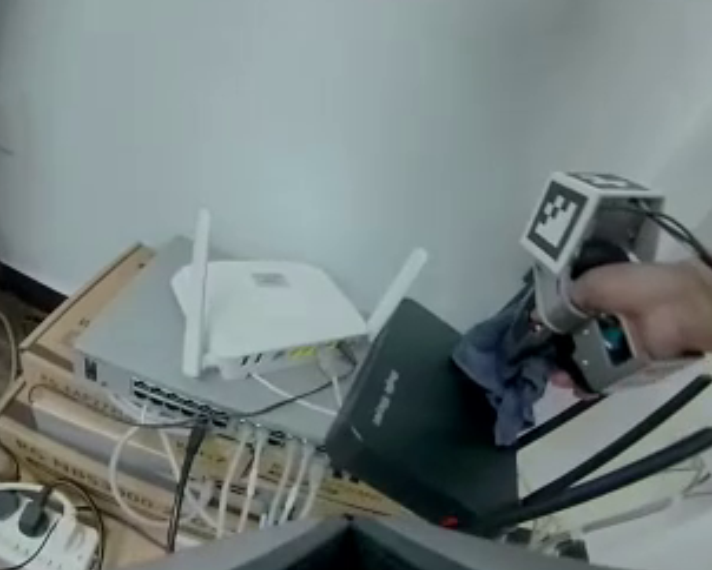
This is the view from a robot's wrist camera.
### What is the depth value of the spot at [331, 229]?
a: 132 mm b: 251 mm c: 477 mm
c

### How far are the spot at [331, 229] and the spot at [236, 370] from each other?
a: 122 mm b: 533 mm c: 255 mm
c

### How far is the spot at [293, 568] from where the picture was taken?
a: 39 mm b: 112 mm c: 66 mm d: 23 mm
c

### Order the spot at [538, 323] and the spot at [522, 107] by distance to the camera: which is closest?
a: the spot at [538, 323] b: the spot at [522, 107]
a

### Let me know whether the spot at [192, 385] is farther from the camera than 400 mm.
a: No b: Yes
a

